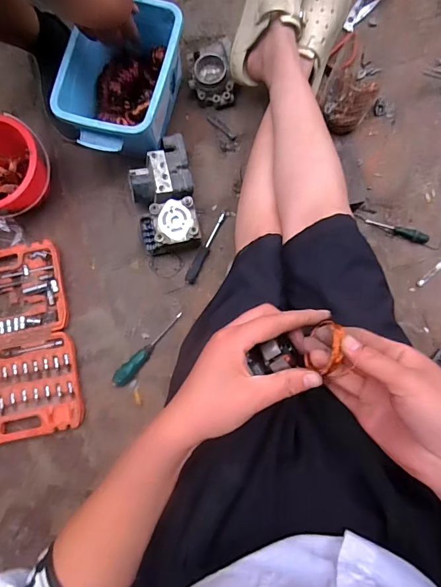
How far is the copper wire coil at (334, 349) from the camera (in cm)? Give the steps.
Edge pixels: (324, 321), (324, 376)
Physical span ≈ 4.4 cm
Apparent span = 376 - 321 = 55 px
Focal length ≈ 400 px
Distance = focal length × physical span / apparent span = 400 × 4.4 / 55 = 32.0 cm
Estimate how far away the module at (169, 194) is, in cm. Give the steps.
Edge pixels: (164, 137), (188, 246)
Physical span ≈ 22.2 cm
Apparent span = √((188 - 164)² + (246 - 137)²) = 112 px
Distance = focal length × physical span / apparent span = 400 × 22.2 / 112 = 79.3 cm
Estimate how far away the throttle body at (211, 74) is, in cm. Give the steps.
Edge pixels: (221, 39), (220, 108)
Physical span ≈ 14.2 cm
Apparent span = √((221 - 220)² + (108 - 39)²) = 69 px
Distance = focal length × physical span / apparent span = 400 × 14.2 / 69 = 82.3 cm
